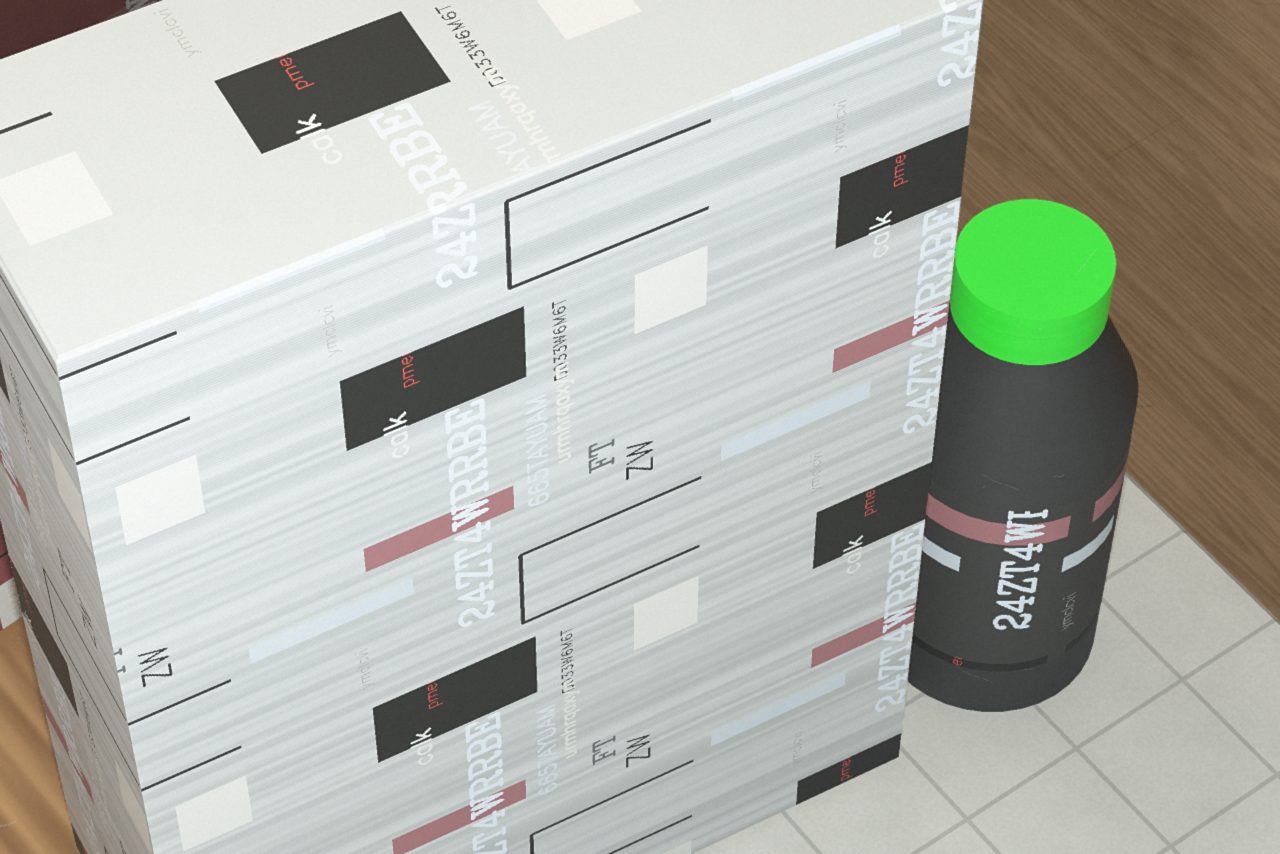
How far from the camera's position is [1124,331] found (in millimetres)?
1772

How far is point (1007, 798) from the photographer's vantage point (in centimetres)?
71.5

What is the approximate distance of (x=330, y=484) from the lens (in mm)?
556

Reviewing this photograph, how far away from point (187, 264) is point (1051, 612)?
9.81 inches

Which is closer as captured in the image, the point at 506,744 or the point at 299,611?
the point at 299,611

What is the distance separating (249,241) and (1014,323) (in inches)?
7.09

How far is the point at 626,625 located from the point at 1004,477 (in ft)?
0.28

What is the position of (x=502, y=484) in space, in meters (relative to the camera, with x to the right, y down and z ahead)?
(-0.023, 0.010, 0.579)

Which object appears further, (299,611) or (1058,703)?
(1058,703)

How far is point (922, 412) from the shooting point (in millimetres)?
628

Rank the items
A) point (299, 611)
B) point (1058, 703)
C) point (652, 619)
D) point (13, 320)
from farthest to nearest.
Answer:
point (1058, 703)
point (652, 619)
point (299, 611)
point (13, 320)

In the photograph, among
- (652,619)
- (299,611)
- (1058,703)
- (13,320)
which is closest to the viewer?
(13,320)

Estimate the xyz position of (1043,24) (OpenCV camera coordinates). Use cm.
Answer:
(22.1, -22.0, 190.9)

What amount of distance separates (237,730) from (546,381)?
3.30 inches

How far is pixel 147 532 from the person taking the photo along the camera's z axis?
0.54 metres

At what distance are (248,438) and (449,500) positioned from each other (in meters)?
0.05

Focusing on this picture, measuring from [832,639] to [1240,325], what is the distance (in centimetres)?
114.0

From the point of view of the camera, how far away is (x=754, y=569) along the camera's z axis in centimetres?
63.8

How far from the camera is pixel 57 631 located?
609mm

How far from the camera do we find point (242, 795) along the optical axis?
0.61 meters

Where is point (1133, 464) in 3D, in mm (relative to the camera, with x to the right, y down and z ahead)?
(243, 18, 1718)

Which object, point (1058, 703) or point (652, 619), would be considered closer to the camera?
point (652, 619)

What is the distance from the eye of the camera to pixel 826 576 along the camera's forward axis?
65.3 centimetres
